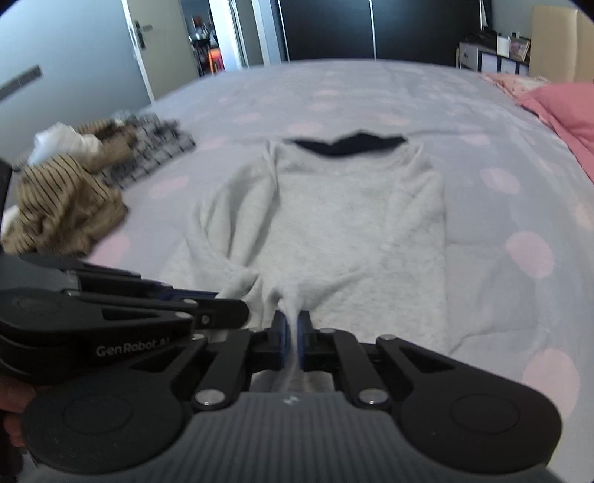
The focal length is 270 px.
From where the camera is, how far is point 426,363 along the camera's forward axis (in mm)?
72

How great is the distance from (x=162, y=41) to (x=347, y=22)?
1.54m

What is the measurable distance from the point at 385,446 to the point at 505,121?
75.4 cm

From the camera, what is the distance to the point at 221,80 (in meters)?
1.13

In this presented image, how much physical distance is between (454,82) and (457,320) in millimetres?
1013

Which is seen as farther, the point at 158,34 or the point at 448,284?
the point at 158,34

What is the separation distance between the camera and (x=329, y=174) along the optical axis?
34.3cm

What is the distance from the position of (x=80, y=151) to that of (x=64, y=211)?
180 mm

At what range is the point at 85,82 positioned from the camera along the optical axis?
122.7cm

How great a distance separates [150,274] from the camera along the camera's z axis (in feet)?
0.91

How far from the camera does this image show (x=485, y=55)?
987mm

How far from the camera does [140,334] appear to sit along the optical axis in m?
0.09

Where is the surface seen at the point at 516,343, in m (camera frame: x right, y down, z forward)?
(0.187, 0.078, 0.166)

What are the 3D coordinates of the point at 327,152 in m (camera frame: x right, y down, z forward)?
(0.048, -0.131, 0.359)

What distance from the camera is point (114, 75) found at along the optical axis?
1.41 metres

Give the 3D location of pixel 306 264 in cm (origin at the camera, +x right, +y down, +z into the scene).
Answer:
(1.3, 1.4, 25.7)

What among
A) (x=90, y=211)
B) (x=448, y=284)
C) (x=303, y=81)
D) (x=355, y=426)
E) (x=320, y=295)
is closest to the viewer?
(x=355, y=426)

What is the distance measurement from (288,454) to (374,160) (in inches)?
13.77

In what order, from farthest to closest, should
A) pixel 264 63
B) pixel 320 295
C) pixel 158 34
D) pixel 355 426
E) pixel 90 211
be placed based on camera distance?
pixel 264 63 → pixel 158 34 → pixel 90 211 → pixel 320 295 → pixel 355 426

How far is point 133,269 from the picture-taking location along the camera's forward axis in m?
0.28

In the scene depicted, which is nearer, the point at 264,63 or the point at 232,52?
the point at 264,63

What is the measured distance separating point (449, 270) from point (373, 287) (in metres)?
0.11

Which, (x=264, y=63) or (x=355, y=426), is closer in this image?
(x=355, y=426)
